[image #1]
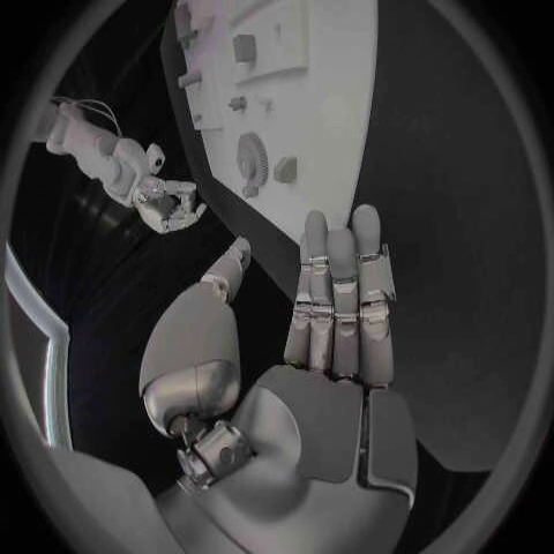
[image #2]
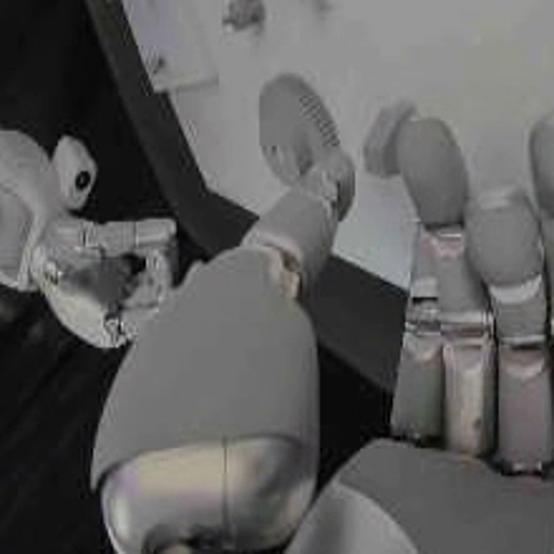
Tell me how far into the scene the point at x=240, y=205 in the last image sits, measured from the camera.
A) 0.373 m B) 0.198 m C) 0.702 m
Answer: A)
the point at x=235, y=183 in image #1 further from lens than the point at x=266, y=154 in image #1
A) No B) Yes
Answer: B)
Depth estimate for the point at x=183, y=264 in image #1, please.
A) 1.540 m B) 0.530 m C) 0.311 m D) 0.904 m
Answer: D)
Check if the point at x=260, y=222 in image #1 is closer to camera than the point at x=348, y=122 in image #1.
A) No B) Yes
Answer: A)
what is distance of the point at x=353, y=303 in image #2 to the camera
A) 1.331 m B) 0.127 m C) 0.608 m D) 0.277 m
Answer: D)
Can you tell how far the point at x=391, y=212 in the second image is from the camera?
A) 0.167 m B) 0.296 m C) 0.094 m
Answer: A)
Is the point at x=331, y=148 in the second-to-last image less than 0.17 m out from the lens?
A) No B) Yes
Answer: B)
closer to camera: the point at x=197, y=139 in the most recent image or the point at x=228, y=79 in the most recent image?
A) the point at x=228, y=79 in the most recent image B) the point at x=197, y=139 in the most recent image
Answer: A)
